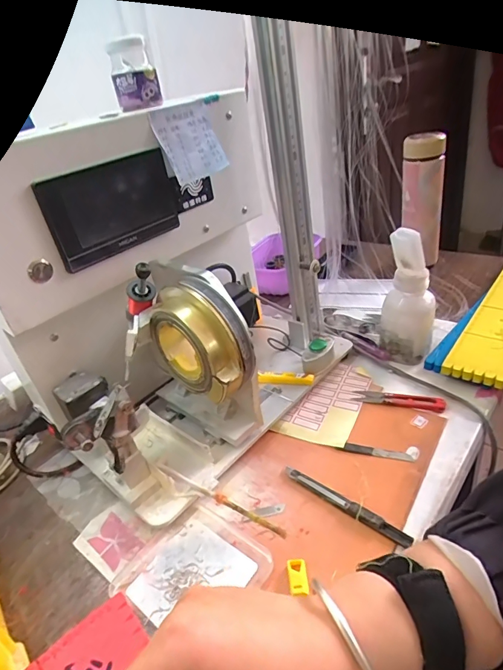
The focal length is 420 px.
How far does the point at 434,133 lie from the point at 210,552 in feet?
2.146

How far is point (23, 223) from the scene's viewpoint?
0.360 metres

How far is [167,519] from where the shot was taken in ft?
1.293

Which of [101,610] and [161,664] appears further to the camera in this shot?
[101,610]

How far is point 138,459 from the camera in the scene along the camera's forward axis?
0.423m

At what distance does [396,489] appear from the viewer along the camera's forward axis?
1.310 feet

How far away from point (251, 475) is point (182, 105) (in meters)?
0.389

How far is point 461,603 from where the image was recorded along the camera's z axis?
0.685 ft

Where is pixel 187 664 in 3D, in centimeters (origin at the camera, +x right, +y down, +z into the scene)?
(-2.8, 14.2, 18.1)

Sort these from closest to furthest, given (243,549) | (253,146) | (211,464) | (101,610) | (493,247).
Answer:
(101,610) → (243,549) → (211,464) → (253,146) → (493,247)

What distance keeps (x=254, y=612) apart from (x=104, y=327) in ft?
1.260

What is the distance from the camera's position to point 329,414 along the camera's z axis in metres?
0.497

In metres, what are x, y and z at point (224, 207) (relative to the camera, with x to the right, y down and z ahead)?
(-0.033, -0.158, 0.516)

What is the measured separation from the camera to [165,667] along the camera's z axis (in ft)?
0.592

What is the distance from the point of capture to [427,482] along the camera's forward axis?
402 mm

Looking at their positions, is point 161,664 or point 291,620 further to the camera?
point 291,620

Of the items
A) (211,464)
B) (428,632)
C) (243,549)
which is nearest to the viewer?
(428,632)

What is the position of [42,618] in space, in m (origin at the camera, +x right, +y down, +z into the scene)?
(-0.178, 0.241, 0.355)

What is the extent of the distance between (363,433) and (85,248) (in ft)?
1.129

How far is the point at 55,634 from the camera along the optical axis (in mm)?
343

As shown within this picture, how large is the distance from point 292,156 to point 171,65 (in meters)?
0.380

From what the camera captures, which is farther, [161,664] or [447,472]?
[447,472]

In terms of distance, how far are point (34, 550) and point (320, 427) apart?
318 millimetres
